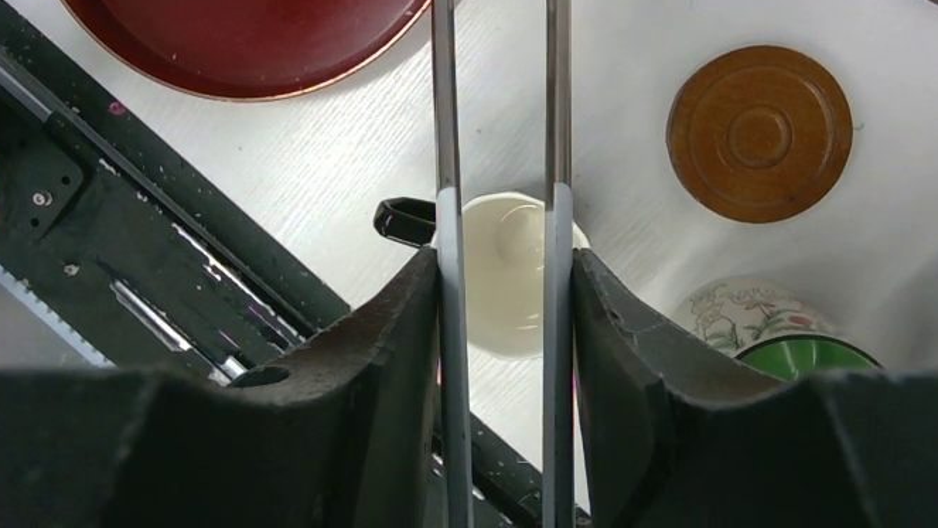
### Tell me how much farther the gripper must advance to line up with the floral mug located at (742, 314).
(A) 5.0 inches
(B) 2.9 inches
B

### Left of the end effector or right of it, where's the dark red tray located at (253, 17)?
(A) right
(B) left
B

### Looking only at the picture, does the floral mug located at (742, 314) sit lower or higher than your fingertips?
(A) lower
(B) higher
A

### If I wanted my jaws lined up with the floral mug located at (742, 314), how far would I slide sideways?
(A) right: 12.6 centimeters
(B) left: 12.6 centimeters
A

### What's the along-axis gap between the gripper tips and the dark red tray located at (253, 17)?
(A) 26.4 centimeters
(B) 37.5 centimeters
A

